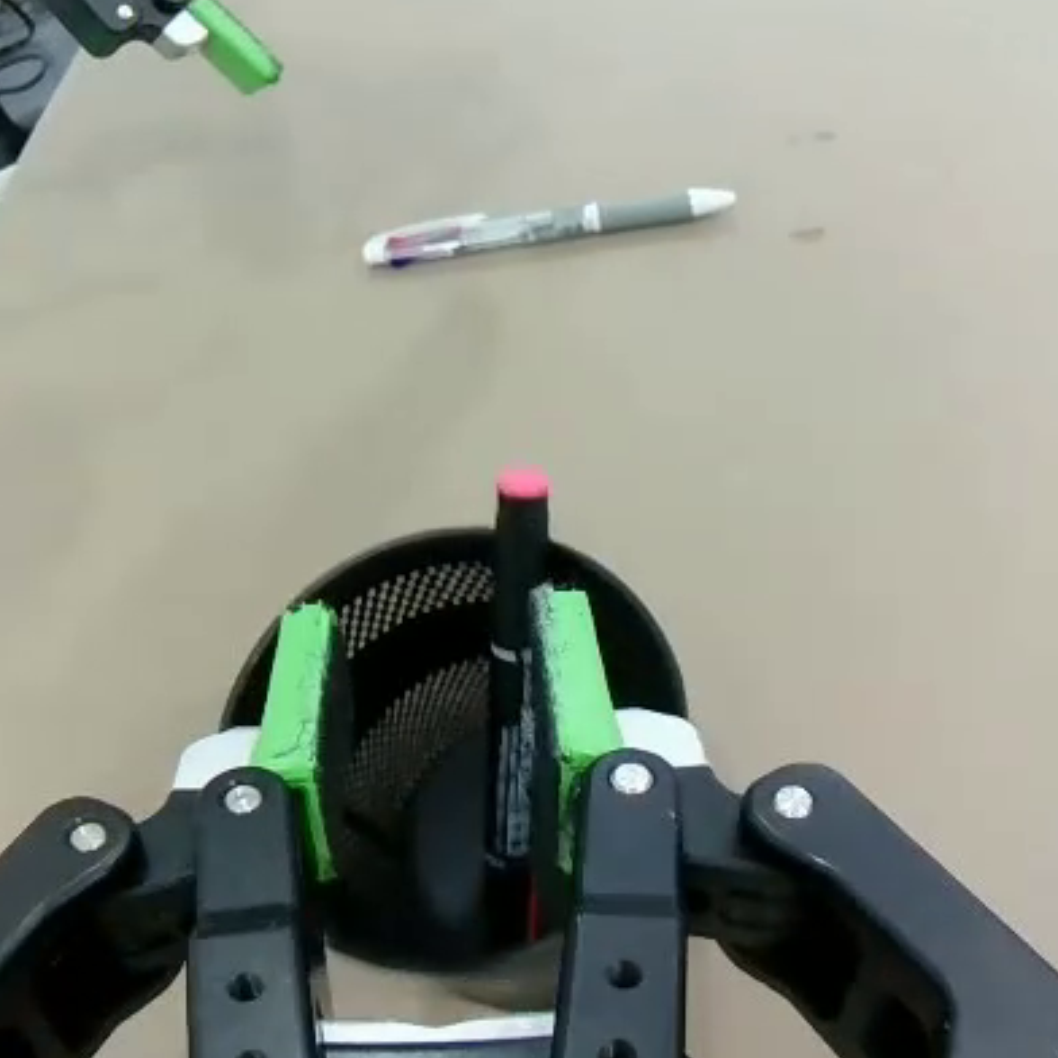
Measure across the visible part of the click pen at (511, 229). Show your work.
Real span ≈ 14.2 cm
Endpoints: (362, 252), (735, 195)
Apparent span = √((735 − 362)² + (252 − 195)²) = 377 px
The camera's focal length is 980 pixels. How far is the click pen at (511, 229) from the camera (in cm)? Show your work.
Distance = focal length × real span ÷ apparent span = 980 × 14.2 ÷ 377 = 36.9 cm
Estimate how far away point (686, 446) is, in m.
0.290
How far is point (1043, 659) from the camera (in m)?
0.218
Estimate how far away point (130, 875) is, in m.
0.093
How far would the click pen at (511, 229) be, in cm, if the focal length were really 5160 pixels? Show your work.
Distance = focal length × real span ÷ apparent span = 5160 × 14.2 ÷ 377 = 194.4 cm
